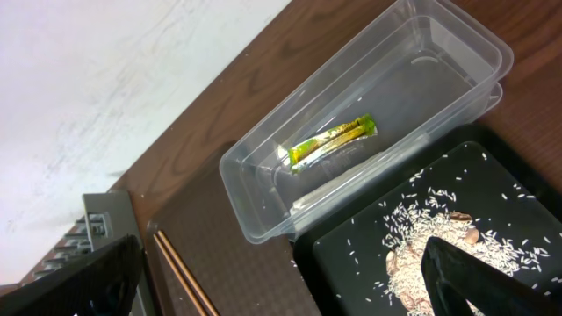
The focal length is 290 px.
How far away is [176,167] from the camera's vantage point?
0.598 meters

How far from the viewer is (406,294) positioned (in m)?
0.325

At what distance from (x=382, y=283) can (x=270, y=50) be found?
1.356ft

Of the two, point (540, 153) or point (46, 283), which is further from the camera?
point (540, 153)

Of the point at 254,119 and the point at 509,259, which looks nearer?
the point at 509,259

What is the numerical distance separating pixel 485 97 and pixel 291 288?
334 millimetres

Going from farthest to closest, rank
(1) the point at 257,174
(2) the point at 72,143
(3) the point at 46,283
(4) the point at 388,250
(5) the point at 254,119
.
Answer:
(2) the point at 72,143 > (5) the point at 254,119 > (1) the point at 257,174 > (4) the point at 388,250 > (3) the point at 46,283

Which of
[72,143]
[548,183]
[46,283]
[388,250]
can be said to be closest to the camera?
[46,283]

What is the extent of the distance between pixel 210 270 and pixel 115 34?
41.2 centimetres

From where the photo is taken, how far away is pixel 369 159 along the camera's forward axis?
371 millimetres

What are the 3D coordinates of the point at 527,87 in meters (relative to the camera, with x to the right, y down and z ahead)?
(0.268, -0.075, 0.303)

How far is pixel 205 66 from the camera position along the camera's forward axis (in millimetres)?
551

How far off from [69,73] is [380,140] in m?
0.489

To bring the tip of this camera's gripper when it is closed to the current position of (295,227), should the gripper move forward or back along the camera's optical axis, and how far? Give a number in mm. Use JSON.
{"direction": "forward", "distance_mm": 281}

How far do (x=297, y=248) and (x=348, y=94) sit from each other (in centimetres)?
22.8

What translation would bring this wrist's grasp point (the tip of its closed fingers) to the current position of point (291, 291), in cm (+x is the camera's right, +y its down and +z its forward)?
(1.8, 15.8, 31.0)

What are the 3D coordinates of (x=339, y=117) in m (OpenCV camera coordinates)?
(0.087, -0.057, 0.409)

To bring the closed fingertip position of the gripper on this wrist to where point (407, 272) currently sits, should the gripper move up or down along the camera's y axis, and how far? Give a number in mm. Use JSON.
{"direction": "down", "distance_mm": 99}

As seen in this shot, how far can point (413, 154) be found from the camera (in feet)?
1.109

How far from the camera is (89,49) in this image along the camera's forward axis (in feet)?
1.429

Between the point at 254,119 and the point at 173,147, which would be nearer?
the point at 254,119

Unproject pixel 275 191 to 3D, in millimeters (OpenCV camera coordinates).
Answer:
(-5, 54, 441)

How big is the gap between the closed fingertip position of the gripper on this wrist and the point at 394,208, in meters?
0.295

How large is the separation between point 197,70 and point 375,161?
40.1 cm

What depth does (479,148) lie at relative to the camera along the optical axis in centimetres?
31.5

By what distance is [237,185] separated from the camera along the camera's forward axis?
389 millimetres

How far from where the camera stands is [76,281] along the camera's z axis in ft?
0.231
